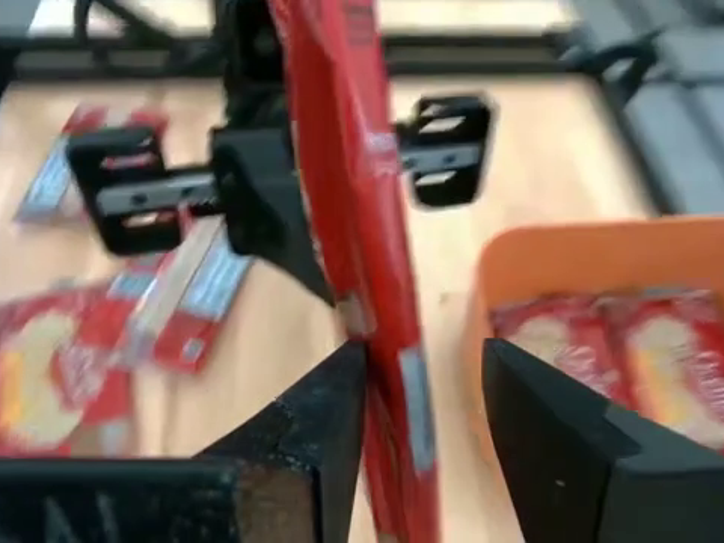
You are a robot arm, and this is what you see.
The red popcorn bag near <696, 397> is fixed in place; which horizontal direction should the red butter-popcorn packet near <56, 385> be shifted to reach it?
right
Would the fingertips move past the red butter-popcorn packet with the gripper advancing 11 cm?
no
